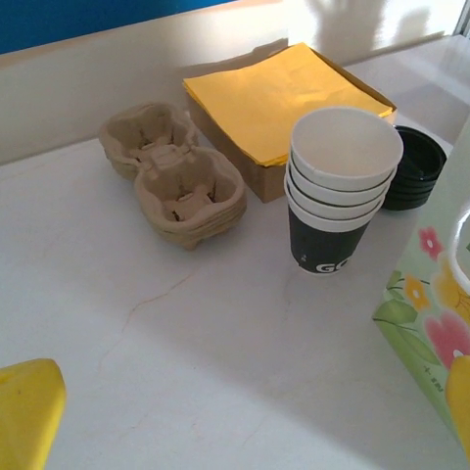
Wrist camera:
In the approach direction, what's the distance between the fingertips and the brown box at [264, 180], in cm?
Approx. 35.6 centimeters
Figure out whether the flowered paper bag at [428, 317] lies left or right of the hand.
Right
How far does the arm still need to advance before the fingertips are even with the flowered paper bag, in cm?
Approx. 16.1 centimeters
